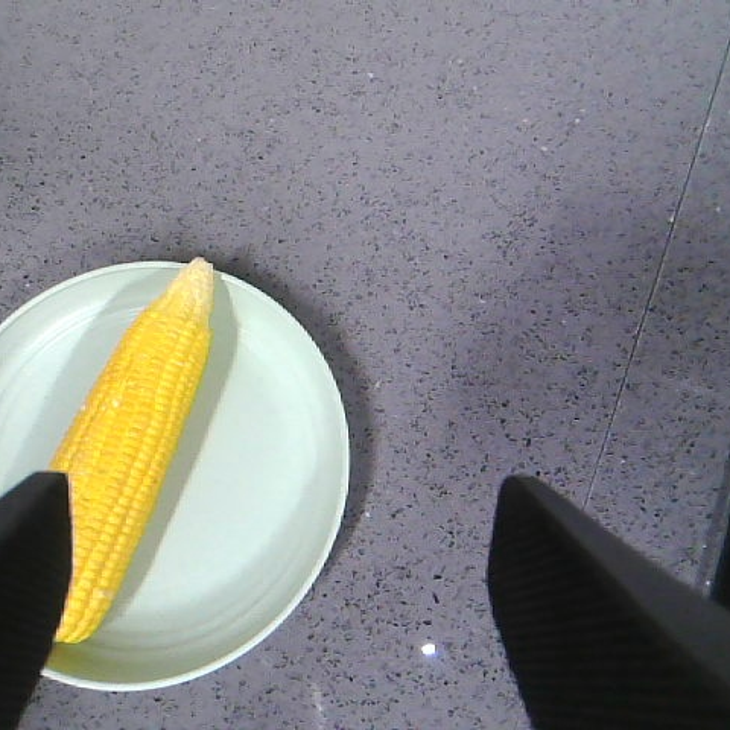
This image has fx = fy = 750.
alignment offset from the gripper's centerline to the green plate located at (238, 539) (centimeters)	2.1 to the left, 13.7 down
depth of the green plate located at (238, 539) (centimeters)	34.5
